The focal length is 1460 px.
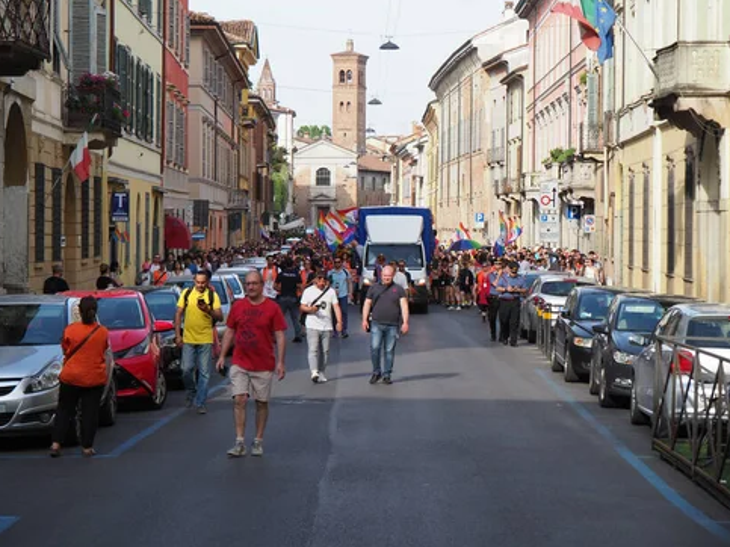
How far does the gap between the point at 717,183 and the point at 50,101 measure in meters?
13.5

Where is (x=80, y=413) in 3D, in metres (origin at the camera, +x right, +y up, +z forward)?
(-2.78, -1.37, 14.38)

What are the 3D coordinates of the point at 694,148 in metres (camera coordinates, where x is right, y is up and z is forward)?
(6.85, 2.59, 30.31)

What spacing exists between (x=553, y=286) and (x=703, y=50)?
665cm

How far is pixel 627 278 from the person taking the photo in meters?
39.9

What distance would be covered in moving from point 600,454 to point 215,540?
5609 millimetres

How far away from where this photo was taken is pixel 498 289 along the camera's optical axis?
1188 inches

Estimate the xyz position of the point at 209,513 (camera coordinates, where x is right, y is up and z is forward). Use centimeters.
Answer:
(-111, -170, 1045)

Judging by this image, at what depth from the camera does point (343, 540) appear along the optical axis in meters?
9.35

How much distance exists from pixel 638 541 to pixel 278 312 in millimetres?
5357

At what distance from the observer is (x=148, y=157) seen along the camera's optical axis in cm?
4453

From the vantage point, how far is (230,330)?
14022 millimetres

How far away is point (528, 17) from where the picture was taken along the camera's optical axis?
71.9 metres

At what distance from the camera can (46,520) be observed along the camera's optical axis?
10.2 metres

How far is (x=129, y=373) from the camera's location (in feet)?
58.3

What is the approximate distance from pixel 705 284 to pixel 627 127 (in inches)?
413

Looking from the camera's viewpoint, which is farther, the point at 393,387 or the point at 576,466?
the point at 393,387

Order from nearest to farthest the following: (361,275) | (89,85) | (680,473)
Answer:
(680,473) < (89,85) < (361,275)

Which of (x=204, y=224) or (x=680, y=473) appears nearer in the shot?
(x=680, y=473)

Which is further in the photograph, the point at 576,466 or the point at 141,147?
the point at 141,147

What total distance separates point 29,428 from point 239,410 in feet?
7.13

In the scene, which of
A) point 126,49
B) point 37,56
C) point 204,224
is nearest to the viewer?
point 37,56

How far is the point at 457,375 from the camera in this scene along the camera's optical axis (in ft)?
75.7
